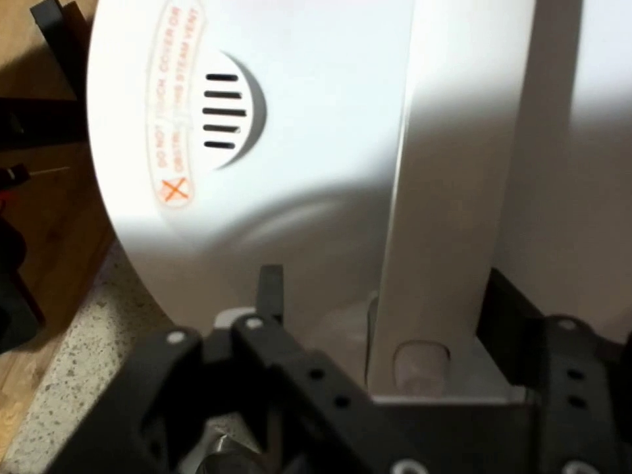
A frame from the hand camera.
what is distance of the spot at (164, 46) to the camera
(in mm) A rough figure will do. ~163 mm
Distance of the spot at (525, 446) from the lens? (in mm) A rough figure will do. ~87 mm
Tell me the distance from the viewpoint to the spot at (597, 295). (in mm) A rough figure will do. ~169 mm
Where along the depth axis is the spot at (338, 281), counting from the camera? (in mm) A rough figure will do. ~181 mm
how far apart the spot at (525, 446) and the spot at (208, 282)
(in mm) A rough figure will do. ~128 mm
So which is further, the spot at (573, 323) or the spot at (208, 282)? The spot at (208, 282)
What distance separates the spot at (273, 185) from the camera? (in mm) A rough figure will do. ~174 mm
